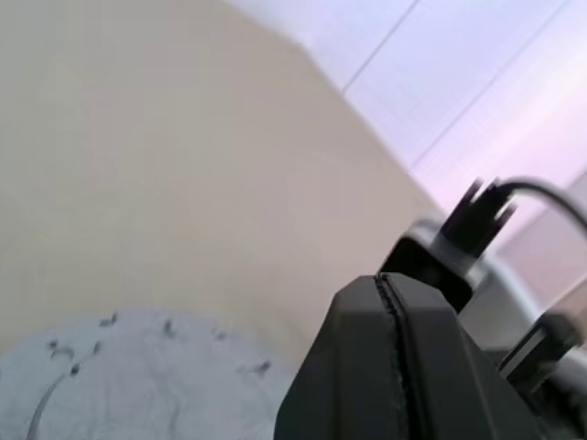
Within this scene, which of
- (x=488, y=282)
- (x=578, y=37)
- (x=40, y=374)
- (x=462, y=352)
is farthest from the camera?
(x=578, y=37)

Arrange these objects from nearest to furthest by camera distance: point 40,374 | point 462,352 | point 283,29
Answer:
1. point 462,352
2. point 40,374
3. point 283,29

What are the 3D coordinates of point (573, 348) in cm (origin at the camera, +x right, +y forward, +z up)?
(10.4, 19.4, -4.8)

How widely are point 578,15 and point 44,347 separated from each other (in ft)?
3.148

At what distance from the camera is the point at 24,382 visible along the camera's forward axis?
0.148m

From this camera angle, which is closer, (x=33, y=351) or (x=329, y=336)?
(x=329, y=336)

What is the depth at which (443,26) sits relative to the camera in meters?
0.812

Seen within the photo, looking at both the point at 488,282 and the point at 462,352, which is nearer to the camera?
the point at 462,352

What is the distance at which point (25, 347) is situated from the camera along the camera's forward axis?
0.158m

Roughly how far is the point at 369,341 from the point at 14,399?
115 mm

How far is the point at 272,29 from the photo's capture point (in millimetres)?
731

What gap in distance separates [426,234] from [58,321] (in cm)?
15.0

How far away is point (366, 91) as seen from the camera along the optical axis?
83.2 centimetres

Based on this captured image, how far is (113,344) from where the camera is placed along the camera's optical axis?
0.528 feet

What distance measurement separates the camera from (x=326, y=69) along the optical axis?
2.623ft

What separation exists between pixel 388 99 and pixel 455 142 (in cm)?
16.5

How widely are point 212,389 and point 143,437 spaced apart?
0.027 m

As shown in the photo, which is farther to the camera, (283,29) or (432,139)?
(432,139)

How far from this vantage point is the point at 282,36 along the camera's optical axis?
0.754 m

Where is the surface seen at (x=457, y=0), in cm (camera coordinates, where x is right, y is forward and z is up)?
(24.0, 79.4, 32.2)

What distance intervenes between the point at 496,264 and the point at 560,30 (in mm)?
808

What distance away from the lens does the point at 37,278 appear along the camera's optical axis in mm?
216

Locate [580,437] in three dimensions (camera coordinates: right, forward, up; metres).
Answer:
(0.109, 0.196, -0.083)
